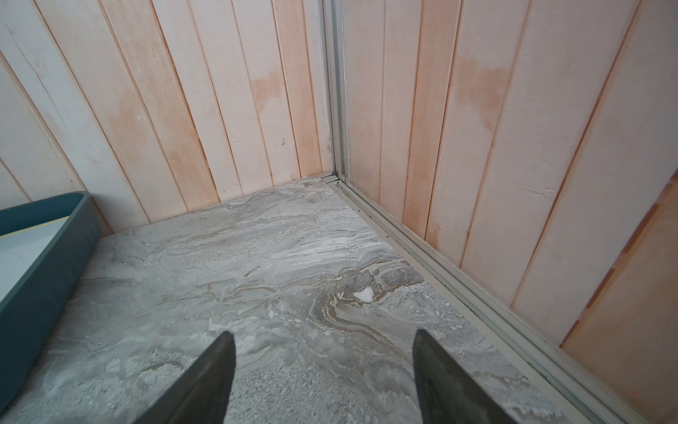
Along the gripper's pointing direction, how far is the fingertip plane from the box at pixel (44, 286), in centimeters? approximately 12.9 centimeters
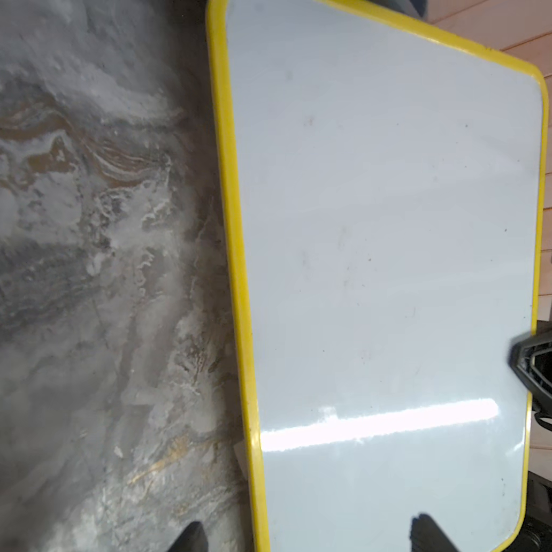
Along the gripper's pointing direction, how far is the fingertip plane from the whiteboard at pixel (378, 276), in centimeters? approximately 8.3 centimeters
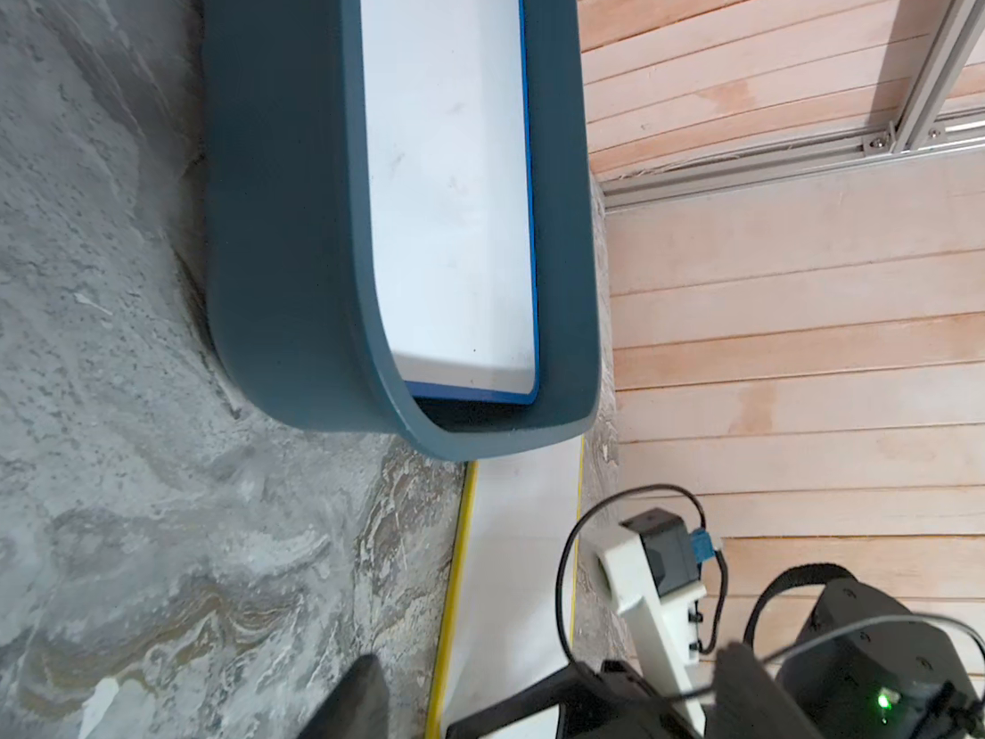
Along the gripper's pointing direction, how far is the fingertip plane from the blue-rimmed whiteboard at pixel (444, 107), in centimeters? approximately 25.8 centimeters
